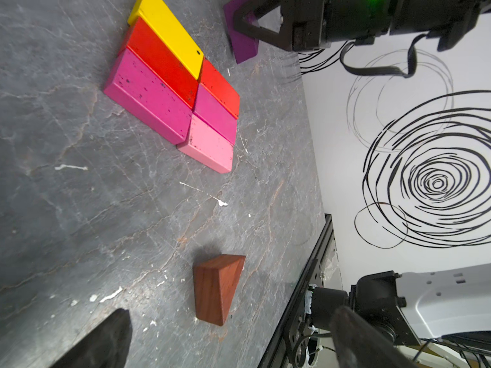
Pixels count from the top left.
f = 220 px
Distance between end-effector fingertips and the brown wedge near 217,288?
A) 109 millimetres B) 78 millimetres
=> B)
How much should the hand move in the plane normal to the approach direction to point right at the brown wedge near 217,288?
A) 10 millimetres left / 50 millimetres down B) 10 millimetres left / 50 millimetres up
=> A)
